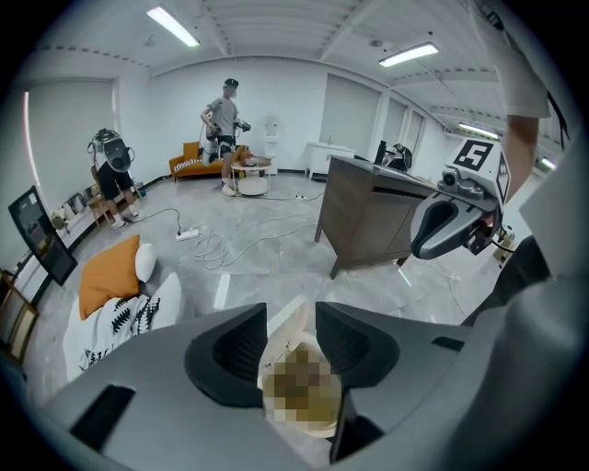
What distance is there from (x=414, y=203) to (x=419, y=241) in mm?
805

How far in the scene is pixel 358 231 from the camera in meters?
0.714

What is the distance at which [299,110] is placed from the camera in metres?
2.447

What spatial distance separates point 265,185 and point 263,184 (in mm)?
34

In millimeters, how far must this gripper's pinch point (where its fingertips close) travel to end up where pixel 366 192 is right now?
639

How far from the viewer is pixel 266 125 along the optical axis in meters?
2.436

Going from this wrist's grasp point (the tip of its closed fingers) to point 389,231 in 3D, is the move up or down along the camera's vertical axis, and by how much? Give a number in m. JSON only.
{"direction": "up", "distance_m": 0.087}

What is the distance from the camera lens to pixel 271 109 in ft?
7.707

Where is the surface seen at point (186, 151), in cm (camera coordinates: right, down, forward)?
(-239.4, -196.3, 242.5)

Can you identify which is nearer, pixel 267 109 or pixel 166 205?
pixel 166 205

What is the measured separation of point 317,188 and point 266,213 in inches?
55.37

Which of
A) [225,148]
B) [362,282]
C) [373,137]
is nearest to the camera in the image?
[362,282]

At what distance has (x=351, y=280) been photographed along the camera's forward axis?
981 mm

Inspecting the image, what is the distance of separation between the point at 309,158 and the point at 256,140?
4.304ft

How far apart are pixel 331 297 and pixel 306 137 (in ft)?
11.172

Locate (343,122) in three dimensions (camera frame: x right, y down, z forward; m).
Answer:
(1.307, -2.831, 2.738)

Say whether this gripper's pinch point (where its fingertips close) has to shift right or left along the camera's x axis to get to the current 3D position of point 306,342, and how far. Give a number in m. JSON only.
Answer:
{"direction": "right", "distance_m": 0.033}

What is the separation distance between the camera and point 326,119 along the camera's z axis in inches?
104.42

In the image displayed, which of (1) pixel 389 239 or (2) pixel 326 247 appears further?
(2) pixel 326 247

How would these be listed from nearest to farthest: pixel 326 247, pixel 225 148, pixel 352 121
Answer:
pixel 326 247 → pixel 225 148 → pixel 352 121

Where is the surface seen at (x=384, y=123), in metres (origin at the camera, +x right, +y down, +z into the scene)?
(2.513, -3.056, 2.689)

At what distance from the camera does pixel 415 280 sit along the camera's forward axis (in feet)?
3.266

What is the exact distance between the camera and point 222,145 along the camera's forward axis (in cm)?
161.0

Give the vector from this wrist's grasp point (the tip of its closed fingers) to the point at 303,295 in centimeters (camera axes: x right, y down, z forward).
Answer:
(7.2, 33.3, 75.0)

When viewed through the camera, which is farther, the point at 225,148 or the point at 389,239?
the point at 225,148

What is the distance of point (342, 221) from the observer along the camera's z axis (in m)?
0.813

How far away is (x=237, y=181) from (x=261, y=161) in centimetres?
48.4
